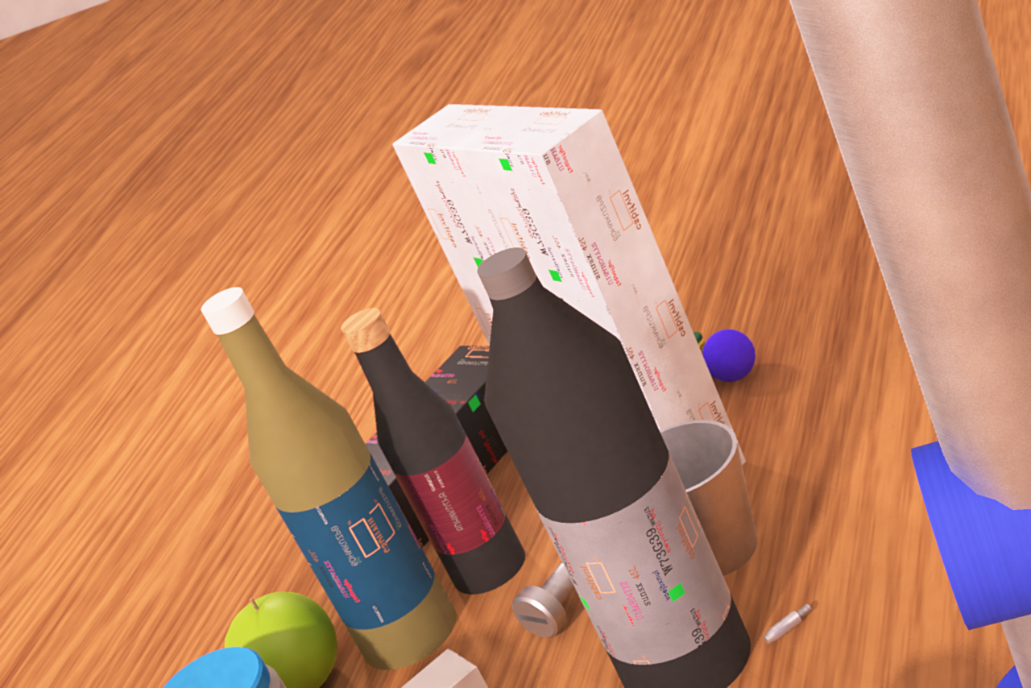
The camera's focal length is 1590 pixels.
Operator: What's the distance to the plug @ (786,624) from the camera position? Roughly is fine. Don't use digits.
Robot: one hundred one centimetres
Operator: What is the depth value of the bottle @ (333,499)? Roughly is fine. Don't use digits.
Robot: one hundred eight centimetres
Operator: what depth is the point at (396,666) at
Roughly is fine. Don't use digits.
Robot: one hundred fifteen centimetres
